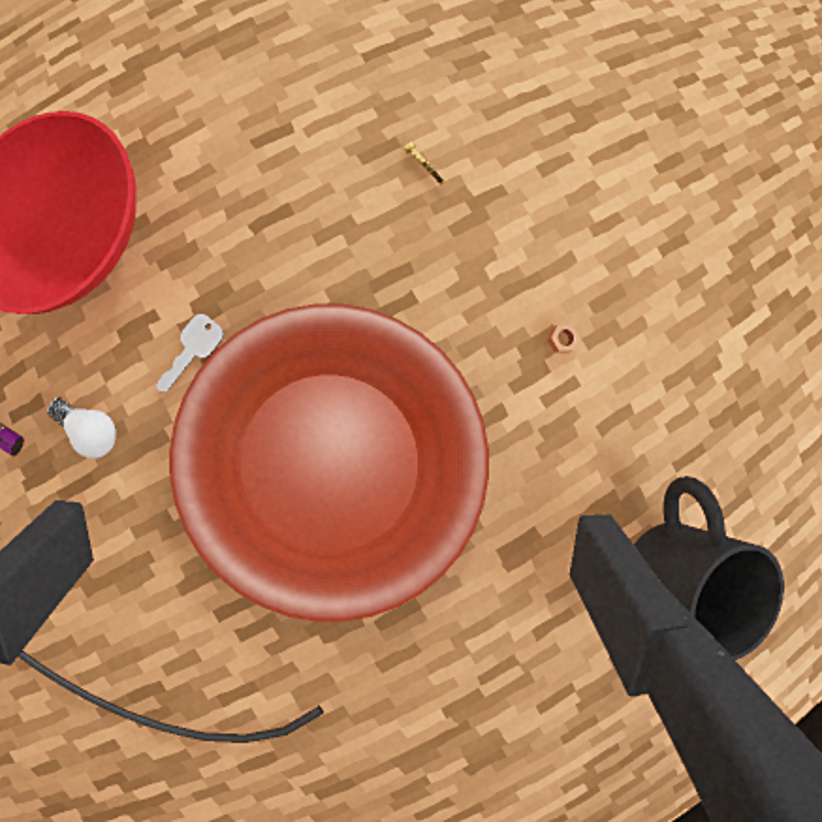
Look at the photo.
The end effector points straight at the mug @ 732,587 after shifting 23.0cm right and 14.7cm down.
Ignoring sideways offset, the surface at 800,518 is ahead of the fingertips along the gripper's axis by 22.8cm.
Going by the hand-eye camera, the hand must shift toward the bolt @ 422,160 up.
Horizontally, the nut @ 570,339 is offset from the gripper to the right.
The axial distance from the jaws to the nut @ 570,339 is 25.2cm.
